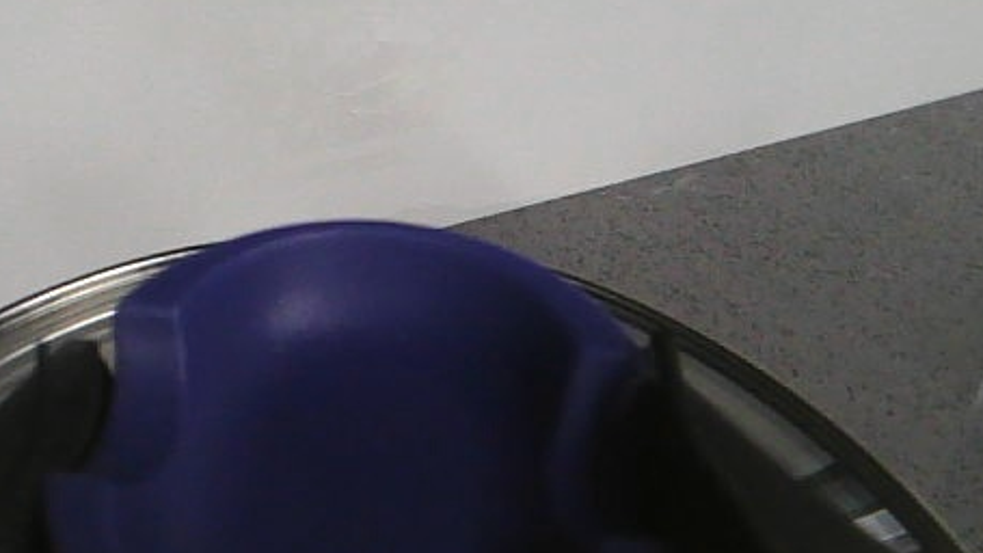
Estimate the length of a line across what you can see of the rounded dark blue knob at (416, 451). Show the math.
Real span ≈ 5.1 cm
Endpoints: (93, 451), (621, 451)
Span in the image = 621 - 93 = 528 px
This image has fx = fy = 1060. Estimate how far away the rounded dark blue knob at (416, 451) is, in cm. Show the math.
Distance from the camera = focal length · real span / span in the image = 1060 · 5.1 / 528 = 10.2 cm
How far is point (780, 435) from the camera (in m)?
0.096
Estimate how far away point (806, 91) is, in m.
0.518
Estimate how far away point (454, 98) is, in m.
0.437
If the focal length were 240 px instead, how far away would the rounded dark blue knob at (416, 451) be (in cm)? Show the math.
Distance from the camera = focal length · real span / span in the image = 240 · 5.1 / 528 = 2.3 cm
